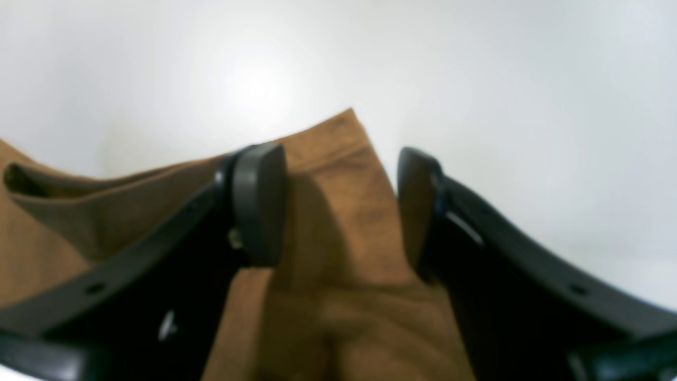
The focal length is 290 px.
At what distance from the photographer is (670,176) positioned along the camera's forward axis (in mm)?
116

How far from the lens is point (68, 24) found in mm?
153

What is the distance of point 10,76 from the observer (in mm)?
152

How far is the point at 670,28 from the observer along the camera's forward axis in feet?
0.387

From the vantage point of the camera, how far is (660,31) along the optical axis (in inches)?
4.69

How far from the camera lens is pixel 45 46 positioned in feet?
0.501

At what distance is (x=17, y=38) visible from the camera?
0.154 m
